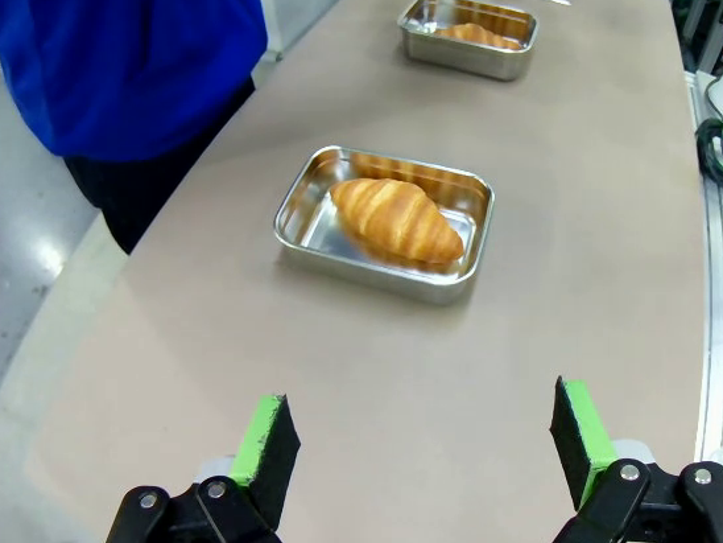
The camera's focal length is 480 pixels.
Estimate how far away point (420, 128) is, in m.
0.56
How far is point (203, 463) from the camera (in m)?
0.35
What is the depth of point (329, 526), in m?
0.33
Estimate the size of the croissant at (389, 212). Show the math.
Real size ≈ 14.2 cm
Edge pixels: (335, 185), (462, 249)
Size in pixels = √((462 - 335)² + (249 - 185)²) = 142 px
